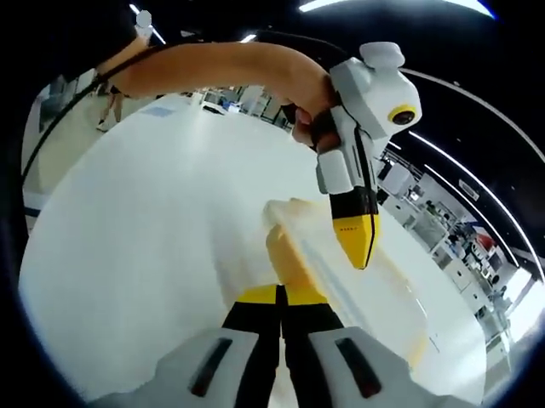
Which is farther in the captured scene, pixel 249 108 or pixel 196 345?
pixel 249 108

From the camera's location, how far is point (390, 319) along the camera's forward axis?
0.697 feet

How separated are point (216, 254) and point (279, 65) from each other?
0.678ft

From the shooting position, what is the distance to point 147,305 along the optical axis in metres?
0.102

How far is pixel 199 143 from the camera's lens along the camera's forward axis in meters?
0.435

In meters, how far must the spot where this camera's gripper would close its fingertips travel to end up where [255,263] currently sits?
0.091

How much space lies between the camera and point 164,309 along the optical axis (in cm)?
10.9

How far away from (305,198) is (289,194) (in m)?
0.050

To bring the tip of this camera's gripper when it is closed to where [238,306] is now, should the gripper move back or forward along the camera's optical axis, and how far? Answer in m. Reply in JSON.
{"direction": "back", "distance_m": 0.047}

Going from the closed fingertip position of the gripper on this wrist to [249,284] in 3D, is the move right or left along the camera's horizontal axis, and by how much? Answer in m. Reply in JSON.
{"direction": "left", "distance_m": 0.046}

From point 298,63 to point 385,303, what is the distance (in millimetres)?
360

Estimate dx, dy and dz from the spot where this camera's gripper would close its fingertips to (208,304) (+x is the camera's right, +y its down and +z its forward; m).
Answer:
(-0.079, 0.033, 0.009)

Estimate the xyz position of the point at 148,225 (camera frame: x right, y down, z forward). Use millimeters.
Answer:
(-155, 21, 166)

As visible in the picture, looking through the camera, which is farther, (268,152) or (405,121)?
(268,152)

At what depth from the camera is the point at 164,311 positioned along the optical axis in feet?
0.353

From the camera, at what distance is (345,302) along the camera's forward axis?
0.694 ft

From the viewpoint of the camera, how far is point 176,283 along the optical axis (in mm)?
136

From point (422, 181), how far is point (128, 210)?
6546 mm

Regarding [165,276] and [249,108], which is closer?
[165,276]

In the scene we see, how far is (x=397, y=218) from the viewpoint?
1947mm

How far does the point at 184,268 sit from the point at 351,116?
211mm

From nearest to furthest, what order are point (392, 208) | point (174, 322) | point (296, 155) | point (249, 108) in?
point (174, 322) < point (296, 155) < point (392, 208) < point (249, 108)

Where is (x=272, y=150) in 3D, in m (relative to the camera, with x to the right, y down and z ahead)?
(-0.040, -0.246, 0.738)

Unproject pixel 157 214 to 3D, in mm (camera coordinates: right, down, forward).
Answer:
(-156, 9, 185)

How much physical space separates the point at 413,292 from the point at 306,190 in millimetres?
401

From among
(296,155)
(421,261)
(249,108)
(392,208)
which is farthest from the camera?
(249,108)

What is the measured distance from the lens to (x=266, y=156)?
1.967 ft
